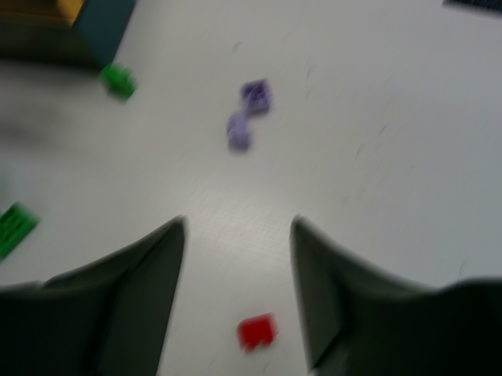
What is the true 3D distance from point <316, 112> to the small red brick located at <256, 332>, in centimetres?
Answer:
27.3 centimetres
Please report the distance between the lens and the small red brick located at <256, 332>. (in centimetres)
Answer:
28.2 centimetres
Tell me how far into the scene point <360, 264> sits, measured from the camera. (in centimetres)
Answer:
9.3 centimetres
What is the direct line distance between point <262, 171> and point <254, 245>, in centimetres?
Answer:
8.9 centimetres
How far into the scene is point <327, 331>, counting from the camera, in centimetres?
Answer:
8.3 centimetres
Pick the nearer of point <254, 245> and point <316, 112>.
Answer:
point <254, 245>
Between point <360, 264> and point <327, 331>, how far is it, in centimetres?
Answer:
2.2 centimetres
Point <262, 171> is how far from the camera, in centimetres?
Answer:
37.1 centimetres
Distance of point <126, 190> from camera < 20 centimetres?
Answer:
nope
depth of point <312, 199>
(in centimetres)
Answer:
35.8 centimetres
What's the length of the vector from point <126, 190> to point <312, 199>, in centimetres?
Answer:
22.0 centimetres
